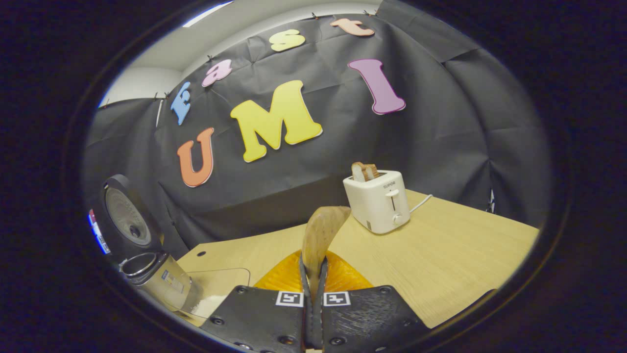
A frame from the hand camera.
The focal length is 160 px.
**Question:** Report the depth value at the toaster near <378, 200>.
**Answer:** 14.7 inches from the camera.

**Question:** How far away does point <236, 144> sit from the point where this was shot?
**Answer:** Roughly 24.6 inches from the viewpoint.

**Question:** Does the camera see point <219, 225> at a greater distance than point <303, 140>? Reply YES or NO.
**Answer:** YES

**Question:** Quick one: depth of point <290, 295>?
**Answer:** Around 2.7 inches.

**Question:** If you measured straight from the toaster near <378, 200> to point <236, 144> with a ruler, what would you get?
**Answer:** About 23.9 inches, straight-line.

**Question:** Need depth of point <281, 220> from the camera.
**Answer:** I'd estimate 25.8 inches.

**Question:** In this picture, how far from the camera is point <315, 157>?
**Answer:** The depth is 22.3 inches.

